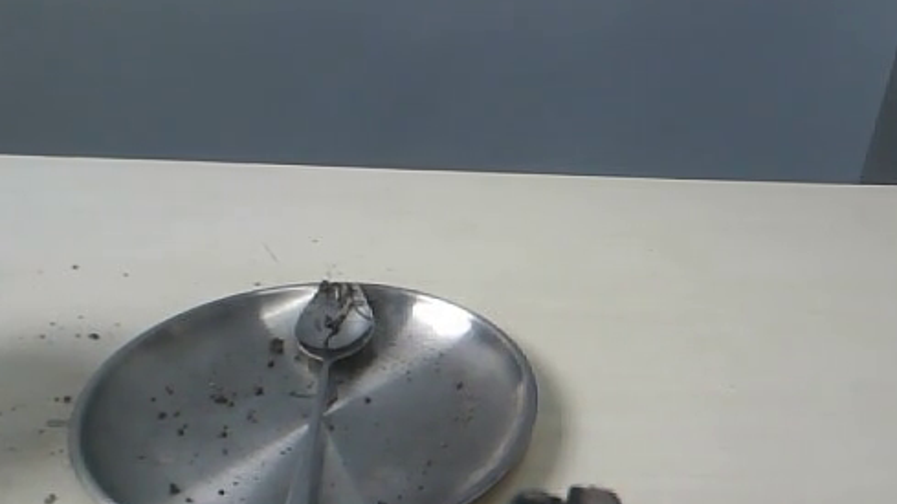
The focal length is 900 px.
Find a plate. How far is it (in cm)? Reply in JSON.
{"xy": [426, 418], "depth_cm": 42.6}
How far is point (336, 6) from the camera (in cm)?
90.5
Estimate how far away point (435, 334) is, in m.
0.47
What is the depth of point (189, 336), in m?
0.45
